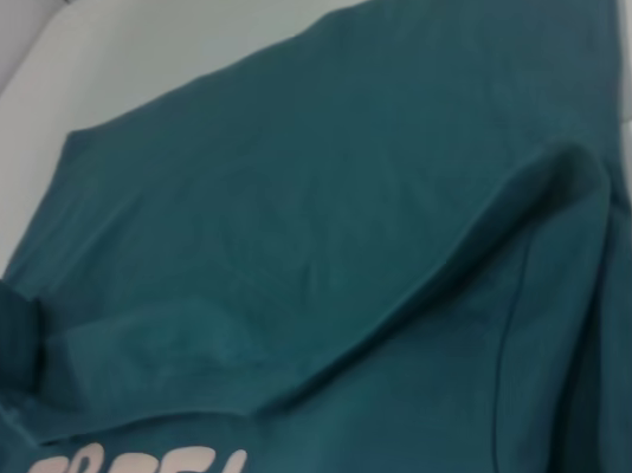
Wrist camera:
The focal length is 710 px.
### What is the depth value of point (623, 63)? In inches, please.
15

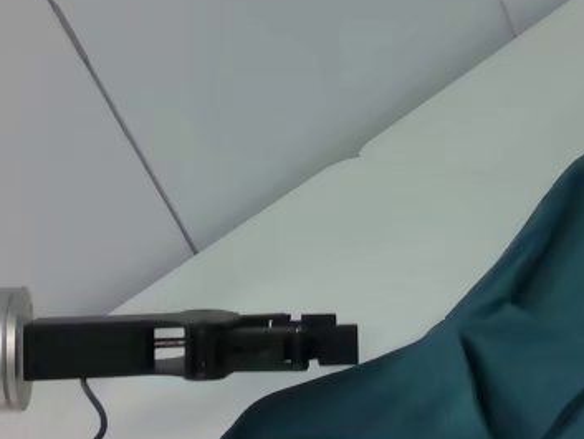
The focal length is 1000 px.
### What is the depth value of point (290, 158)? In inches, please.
35

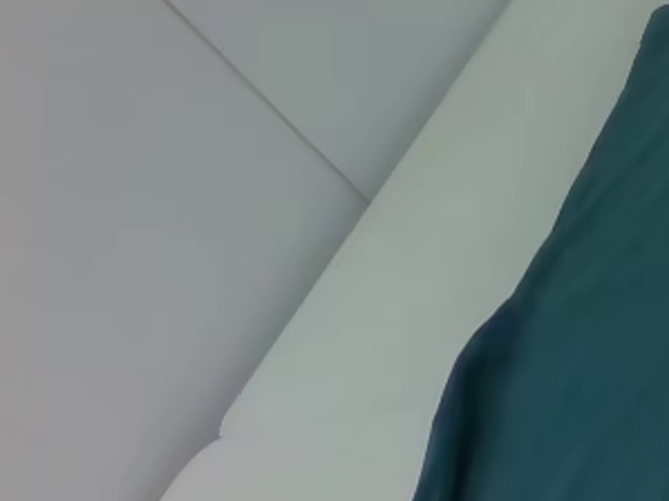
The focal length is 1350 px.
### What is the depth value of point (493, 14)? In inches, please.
44

